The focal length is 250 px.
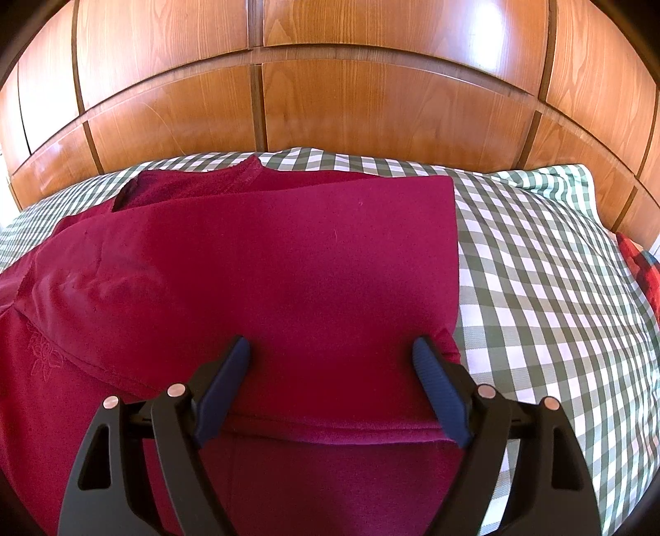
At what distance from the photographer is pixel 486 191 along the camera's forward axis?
0.831 feet

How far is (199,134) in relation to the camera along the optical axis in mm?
313

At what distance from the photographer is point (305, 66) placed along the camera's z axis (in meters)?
0.236

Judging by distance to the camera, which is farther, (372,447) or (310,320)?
(310,320)

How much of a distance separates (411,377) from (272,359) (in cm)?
6.7

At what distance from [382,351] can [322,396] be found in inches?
1.43

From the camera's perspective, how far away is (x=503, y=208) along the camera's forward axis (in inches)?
9.18

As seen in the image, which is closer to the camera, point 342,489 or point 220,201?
point 342,489

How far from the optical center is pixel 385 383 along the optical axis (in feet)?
0.340

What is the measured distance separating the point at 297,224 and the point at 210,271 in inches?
2.30

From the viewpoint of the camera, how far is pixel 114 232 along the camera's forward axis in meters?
0.156

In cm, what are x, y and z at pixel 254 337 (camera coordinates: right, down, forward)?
(-3.8, 3.2, 12.2)

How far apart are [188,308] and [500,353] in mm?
185

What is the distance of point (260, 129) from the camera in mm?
312

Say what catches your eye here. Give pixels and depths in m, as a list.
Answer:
- headboard [330,103]: 0.276 m
- green-and-white bed cover [536,288]: 0.155 m
- garment [288,268]: 0.134 m

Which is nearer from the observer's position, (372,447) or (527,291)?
(372,447)

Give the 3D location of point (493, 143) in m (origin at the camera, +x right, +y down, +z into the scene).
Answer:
(0.248, -0.196, 0.276)

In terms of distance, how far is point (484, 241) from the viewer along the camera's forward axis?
187mm
